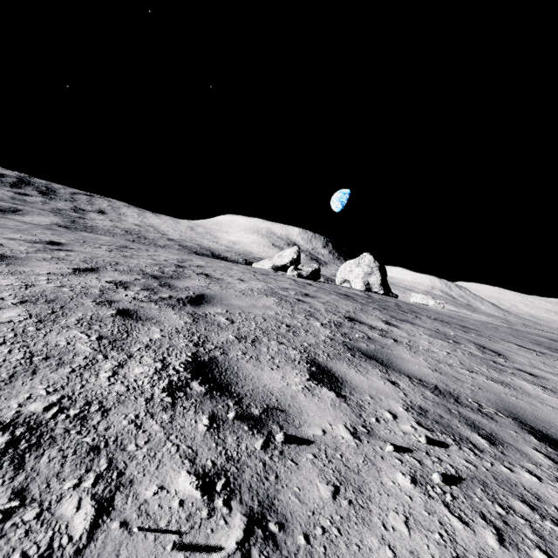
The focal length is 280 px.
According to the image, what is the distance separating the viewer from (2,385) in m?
1.41

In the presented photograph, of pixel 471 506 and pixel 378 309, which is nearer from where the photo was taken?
pixel 471 506

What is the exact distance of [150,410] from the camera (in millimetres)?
1485

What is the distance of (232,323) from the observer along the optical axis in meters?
3.31

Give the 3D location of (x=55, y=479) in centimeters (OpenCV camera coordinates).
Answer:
(-81, 73, 101)

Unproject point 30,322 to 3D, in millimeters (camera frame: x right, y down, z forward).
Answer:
(-1900, 331, 2137)

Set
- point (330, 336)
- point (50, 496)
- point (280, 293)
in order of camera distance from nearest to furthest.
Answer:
point (50, 496), point (330, 336), point (280, 293)

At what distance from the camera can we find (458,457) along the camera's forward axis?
1.72 metres

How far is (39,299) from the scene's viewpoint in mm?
2645

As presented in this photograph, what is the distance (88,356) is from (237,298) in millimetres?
3121

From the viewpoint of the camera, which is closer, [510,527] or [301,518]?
[301,518]

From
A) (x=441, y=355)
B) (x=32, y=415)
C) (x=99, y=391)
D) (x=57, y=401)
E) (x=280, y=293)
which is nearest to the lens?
(x=32, y=415)

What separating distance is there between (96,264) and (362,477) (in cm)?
548

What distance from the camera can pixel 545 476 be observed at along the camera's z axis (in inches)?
68.9

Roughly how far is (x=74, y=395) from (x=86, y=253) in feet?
19.8

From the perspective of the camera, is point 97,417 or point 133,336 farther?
point 133,336

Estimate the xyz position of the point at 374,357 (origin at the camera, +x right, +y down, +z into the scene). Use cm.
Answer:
(115, 95, 337)

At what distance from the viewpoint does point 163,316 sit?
2.96 meters

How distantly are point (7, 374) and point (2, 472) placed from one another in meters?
0.71

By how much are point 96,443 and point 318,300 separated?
620 centimetres

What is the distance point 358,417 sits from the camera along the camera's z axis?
191cm

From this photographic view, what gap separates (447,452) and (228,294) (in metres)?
4.06

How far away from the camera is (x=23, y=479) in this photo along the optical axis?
99 cm
